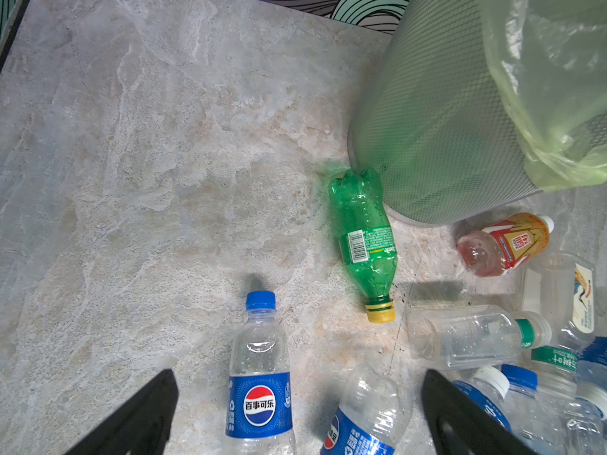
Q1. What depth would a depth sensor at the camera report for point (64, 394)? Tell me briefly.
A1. I'd estimate 8.6 inches.

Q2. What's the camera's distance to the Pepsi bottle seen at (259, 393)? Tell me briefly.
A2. I'd estimate 8.2 inches.

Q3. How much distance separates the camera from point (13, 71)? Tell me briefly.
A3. 11.5 inches from the camera.

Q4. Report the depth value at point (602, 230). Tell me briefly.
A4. Maybe 17.7 inches.

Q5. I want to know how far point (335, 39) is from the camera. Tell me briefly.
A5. Roughly 16.8 inches from the viewpoint.

